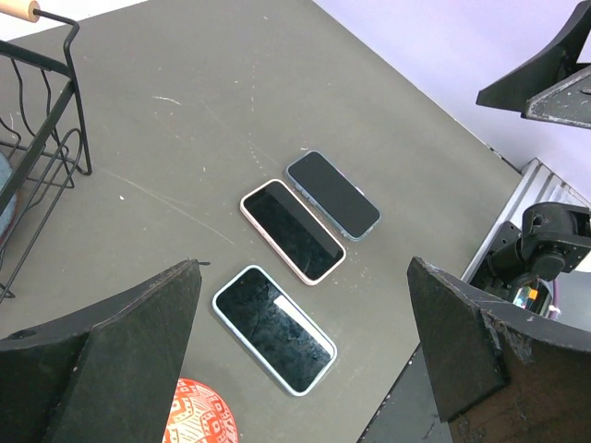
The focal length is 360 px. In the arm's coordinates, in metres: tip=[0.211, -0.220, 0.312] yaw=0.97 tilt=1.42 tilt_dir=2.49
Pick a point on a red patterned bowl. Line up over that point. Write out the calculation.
Red patterned bowl: pixel (201, 419)
Going straight down, the gripper lands at: (231, 374)
Offset right in the picture: about -0.027 m
Offset up in the picture: about -0.046 m
Picture right, in the arm's axes = (cos(yaw), sin(yaw)) = (cos(0.97), sin(0.97)) = (0.565, 0.825)
Picture up, in the arm's axes = (-sin(yaw), cos(yaw)) = (-0.825, 0.565)
Move = offset right * picture right + offset up * picture up = -0.027 * (0.565, 0.825) + (-0.046) * (-0.825, 0.565) = (0.023, -0.048) m
Target = tip + move = (0.211, -0.220) + (0.023, -0.048) = (0.234, -0.268) m
Distance to move = sqrt(0.023^2 + (-0.048)^2) = 0.053 m
Lined up before moving (within 0.02 m)? 0.053 >= 0.02, so no
